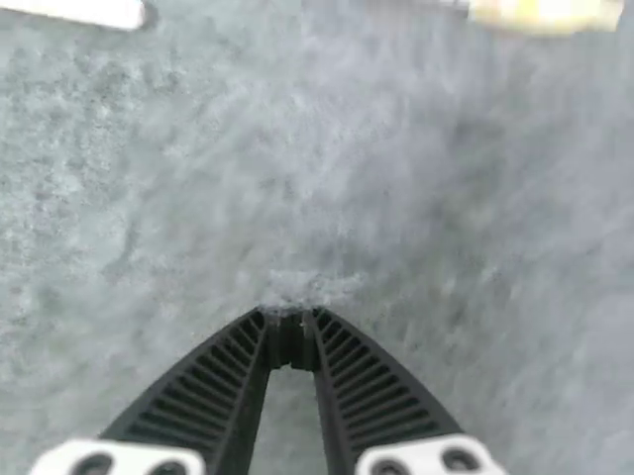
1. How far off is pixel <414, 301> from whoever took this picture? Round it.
Roughly 6in
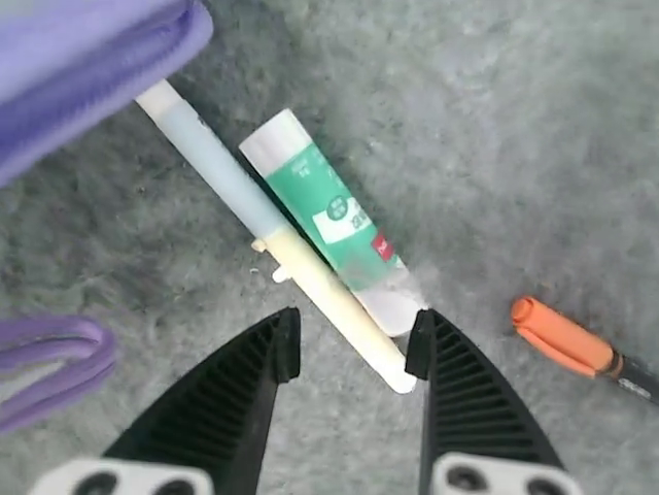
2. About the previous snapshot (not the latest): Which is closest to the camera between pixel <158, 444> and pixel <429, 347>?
Pixel <158, 444>
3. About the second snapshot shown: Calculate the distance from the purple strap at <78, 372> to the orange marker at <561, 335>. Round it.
Roughly 7in
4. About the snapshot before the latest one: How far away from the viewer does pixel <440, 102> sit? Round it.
Roughly 6in
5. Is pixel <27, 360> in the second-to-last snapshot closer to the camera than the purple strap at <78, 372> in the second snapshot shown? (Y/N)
Y
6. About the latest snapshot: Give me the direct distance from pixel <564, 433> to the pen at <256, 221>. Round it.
Roughly 6in
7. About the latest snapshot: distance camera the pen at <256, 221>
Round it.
Roughly 6in
